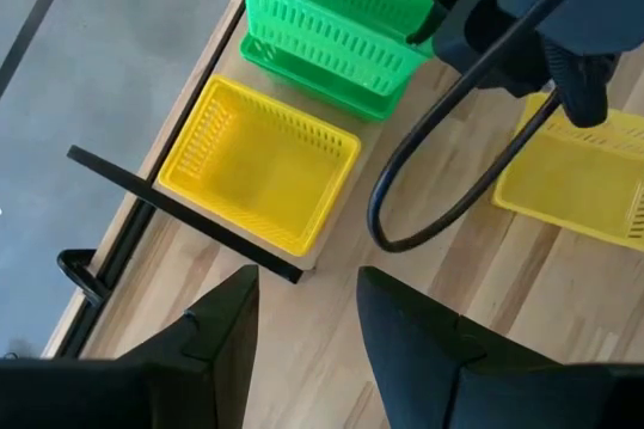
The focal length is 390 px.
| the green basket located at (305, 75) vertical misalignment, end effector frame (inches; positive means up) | +2.3 |
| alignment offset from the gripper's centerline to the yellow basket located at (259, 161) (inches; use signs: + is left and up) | [+1.3, -1.3] |
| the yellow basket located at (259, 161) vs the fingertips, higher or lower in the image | higher |
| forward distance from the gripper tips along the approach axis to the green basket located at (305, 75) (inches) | 13.9 |
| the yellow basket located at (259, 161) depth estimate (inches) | 16.7 |
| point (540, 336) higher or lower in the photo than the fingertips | lower |
